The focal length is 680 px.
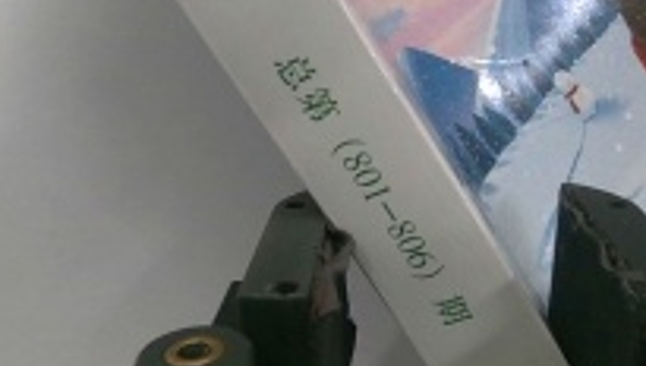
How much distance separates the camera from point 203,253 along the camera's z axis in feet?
0.52

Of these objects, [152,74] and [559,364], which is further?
[152,74]

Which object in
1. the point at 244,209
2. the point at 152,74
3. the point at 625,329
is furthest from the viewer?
the point at 152,74

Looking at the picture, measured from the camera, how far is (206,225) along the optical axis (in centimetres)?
16.3

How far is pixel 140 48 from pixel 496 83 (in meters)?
0.12

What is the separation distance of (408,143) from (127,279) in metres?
0.09

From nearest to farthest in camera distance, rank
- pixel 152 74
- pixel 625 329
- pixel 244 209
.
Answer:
pixel 625 329, pixel 244 209, pixel 152 74

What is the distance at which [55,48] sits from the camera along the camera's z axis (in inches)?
7.76

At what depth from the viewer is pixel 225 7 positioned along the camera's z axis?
0.09 metres

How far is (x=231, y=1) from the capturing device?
0.09 meters

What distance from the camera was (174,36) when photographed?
20.7cm

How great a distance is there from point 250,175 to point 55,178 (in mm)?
45

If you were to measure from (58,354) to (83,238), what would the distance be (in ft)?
0.09

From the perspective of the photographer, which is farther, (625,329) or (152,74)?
(152,74)

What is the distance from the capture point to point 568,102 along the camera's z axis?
117 millimetres

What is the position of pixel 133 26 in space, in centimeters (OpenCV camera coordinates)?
(-5.3, -4.4, 20.7)

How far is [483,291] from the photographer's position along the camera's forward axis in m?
0.09

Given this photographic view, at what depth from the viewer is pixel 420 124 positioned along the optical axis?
0.298 ft

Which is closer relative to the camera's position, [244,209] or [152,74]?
[244,209]

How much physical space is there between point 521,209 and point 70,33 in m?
0.15

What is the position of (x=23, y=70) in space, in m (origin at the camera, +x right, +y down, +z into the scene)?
(-0.077, -0.028, 0.190)

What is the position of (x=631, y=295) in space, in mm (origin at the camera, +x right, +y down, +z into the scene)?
(34, 12, 72)

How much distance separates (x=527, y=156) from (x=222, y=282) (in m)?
0.08
